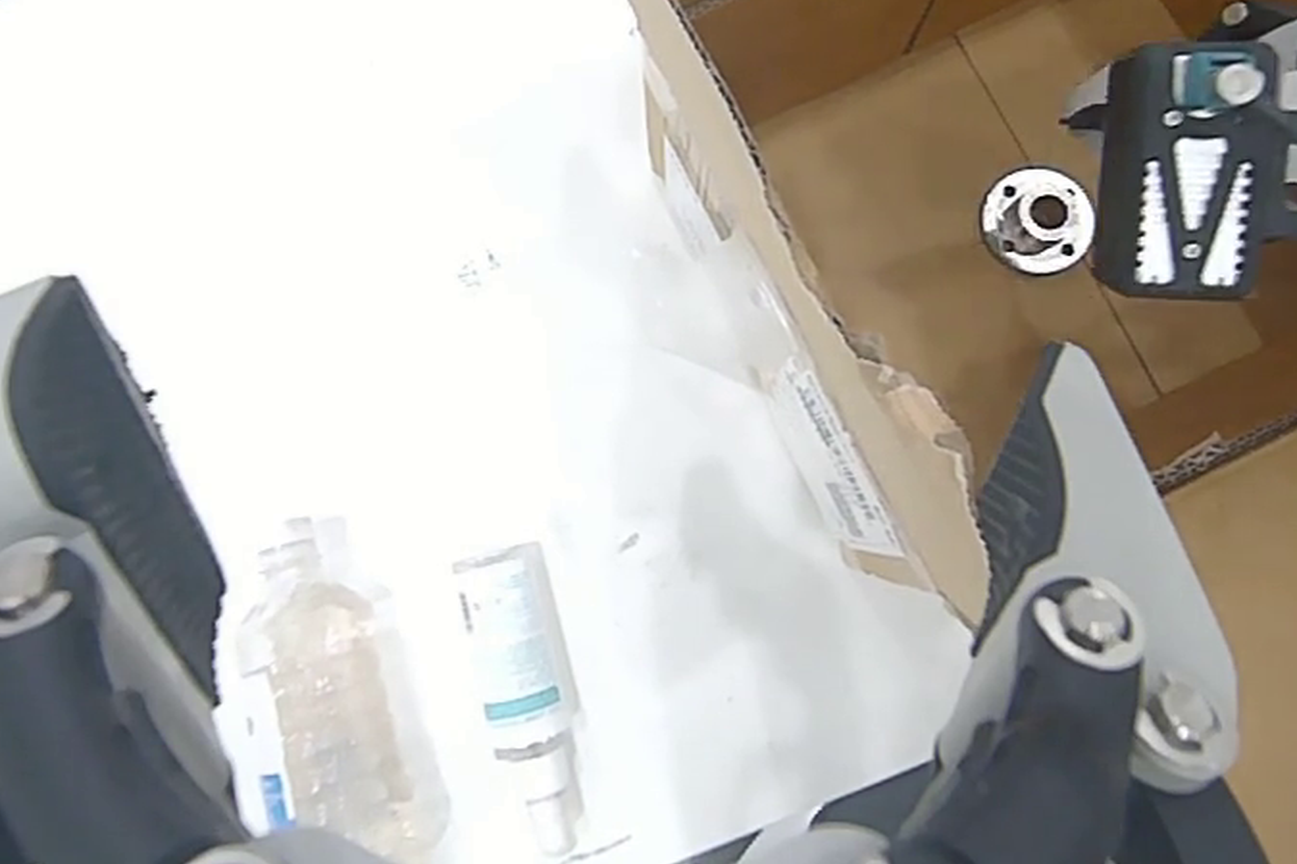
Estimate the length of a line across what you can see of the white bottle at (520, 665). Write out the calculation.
Physical span ≈ 14.5 cm
Edge pixels: (495, 551), (562, 857)
Span in pixels = √((562 − 495)² + (857 − 551)²) = 313 px
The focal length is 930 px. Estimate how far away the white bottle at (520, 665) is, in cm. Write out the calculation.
Depth = focal length × physical span / span in pixels = 930 × 14.5 / 313 = 43.1 cm
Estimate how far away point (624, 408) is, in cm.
48.8
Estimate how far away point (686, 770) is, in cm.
44.9
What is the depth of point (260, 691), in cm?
42.8
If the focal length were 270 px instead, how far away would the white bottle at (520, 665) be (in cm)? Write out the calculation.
Depth = focal length × physical span / span in pixels = 270 × 14.5 / 313 = 12.5 cm
